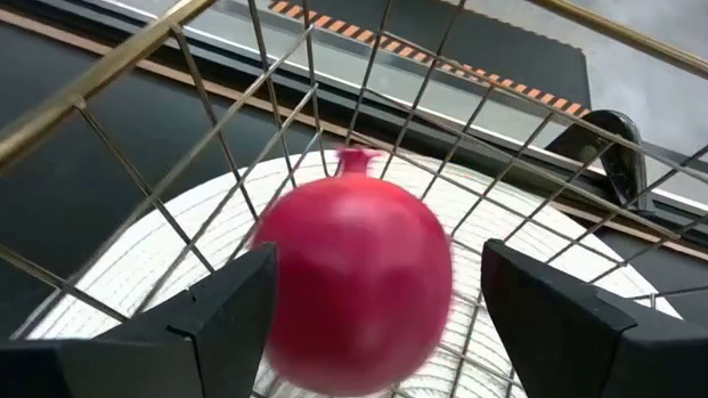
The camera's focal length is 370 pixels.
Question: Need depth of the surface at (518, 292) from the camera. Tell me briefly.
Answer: The surface at (518, 292) has a depth from the camera of 3.4 in.

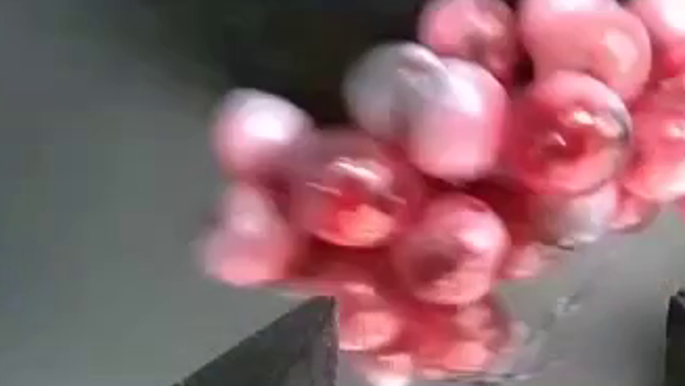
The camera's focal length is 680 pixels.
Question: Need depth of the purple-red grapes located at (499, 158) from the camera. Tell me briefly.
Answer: The purple-red grapes located at (499, 158) has a depth from the camera of 4.5 in.

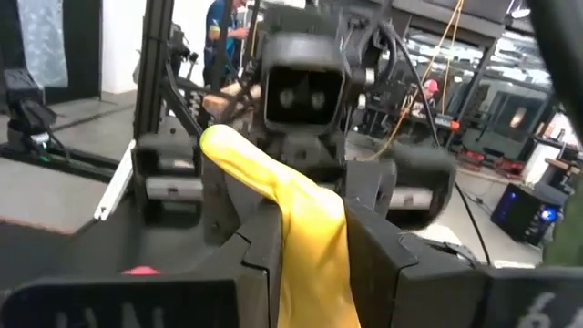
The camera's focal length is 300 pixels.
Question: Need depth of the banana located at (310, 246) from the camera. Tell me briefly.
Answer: The banana located at (310, 246) has a depth from the camera of 3.6 in.

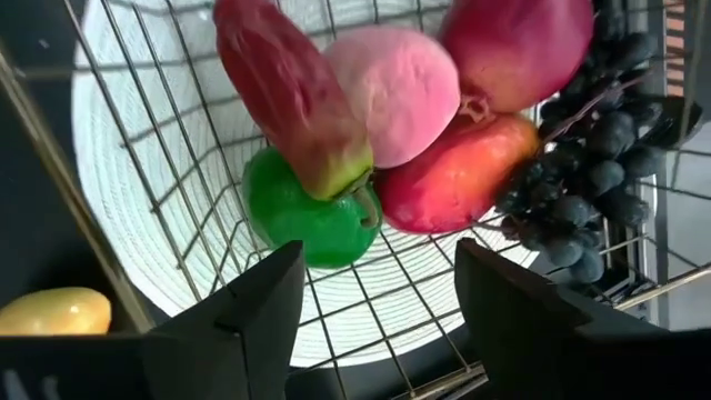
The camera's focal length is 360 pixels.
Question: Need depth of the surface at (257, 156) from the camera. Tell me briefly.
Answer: The surface at (257, 156) has a depth from the camera of 7.8 in.

